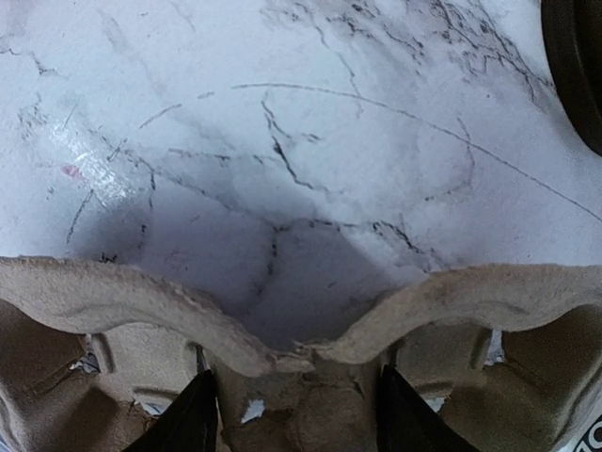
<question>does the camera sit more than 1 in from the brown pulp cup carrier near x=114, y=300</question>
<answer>Yes.</answer>
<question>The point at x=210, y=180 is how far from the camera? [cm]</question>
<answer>9.1 cm.</answer>
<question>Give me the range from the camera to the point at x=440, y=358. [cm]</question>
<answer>9.6 cm.</answer>
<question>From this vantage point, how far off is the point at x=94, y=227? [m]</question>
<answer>0.092 m.</answer>
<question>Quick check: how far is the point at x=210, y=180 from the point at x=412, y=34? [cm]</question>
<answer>7.5 cm.</answer>
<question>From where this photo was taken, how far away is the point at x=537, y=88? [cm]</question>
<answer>8.7 cm.</answer>
